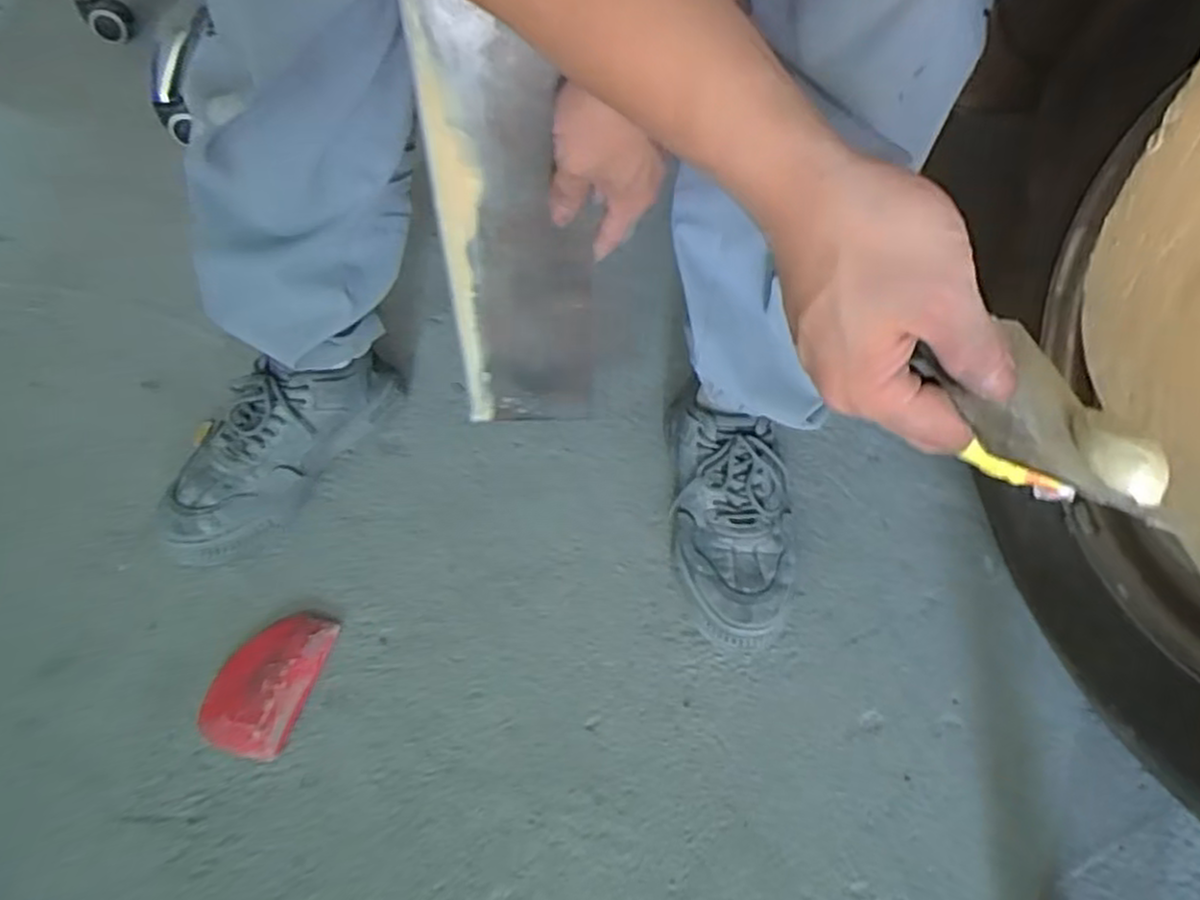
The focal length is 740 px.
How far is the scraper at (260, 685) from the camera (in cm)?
57.7
